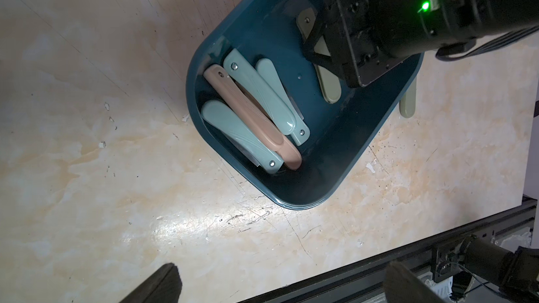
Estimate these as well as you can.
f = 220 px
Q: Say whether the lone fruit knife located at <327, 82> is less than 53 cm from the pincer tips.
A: Yes.
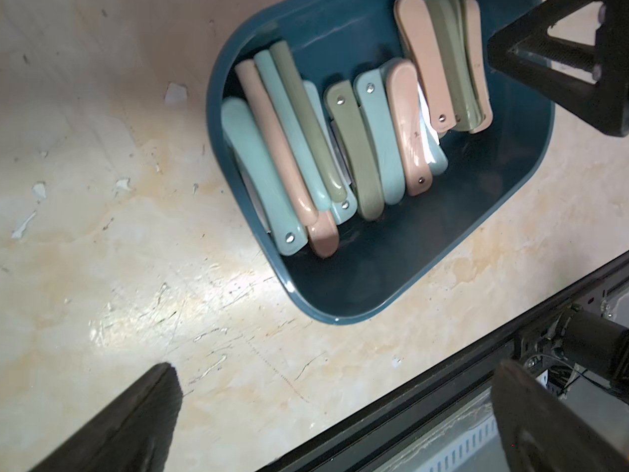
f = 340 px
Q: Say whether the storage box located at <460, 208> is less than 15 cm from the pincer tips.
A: No.
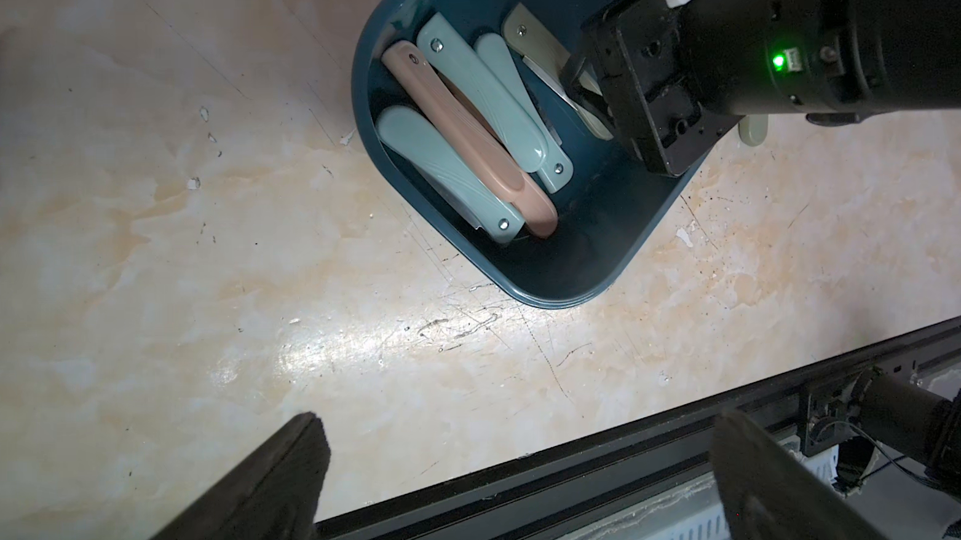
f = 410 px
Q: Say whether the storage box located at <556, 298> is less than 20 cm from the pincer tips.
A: Yes.
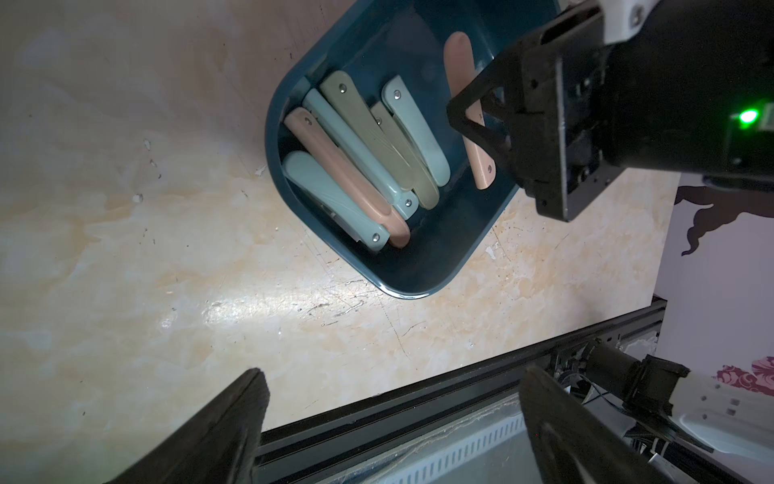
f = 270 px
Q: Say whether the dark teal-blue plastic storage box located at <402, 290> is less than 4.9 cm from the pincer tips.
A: No.
